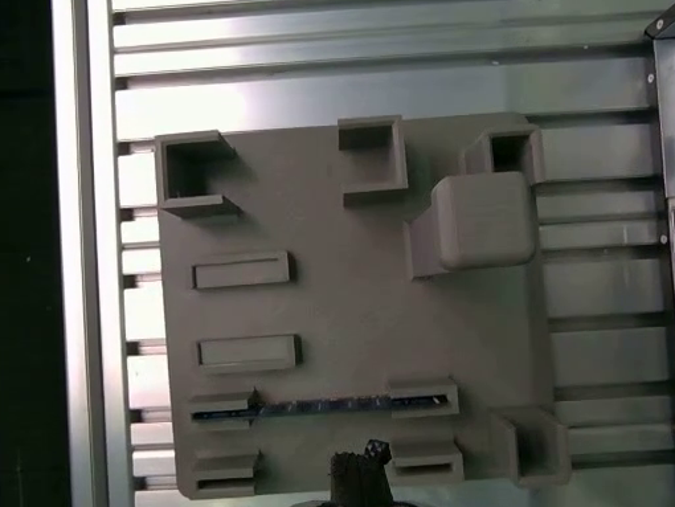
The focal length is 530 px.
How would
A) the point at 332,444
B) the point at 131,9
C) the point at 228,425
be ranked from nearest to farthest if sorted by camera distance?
the point at 228,425
the point at 332,444
the point at 131,9

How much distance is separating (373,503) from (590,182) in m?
0.248

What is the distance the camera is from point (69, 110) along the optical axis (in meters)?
0.313

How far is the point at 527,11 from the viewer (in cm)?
31.5

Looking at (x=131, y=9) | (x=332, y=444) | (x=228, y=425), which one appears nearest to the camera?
(x=228, y=425)

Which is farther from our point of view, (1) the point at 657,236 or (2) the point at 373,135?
(1) the point at 657,236

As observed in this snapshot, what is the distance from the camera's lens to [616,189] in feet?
1.016

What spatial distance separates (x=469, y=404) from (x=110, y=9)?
0.316 metres

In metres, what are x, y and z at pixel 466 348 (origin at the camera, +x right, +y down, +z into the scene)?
(0.073, 0.054, 0.297)

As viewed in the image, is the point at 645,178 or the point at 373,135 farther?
the point at 645,178

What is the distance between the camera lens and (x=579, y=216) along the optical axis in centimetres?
30.8

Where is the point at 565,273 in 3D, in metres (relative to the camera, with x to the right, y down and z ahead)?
(0.132, 0.012, 0.306)

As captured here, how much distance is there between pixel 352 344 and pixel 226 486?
3.99 inches

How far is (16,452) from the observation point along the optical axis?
1100 millimetres

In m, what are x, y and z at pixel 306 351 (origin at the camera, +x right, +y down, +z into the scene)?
(-0.018, 0.056, 0.297)

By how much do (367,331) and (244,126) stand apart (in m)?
0.140

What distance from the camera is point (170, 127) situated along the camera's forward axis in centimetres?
31.3

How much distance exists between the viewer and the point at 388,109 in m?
0.312

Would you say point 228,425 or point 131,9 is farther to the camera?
point 131,9

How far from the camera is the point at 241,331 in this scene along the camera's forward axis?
0.298m

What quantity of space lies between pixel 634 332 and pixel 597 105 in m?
0.134

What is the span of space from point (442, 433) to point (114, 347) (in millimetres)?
197

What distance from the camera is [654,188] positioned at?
0.309 m
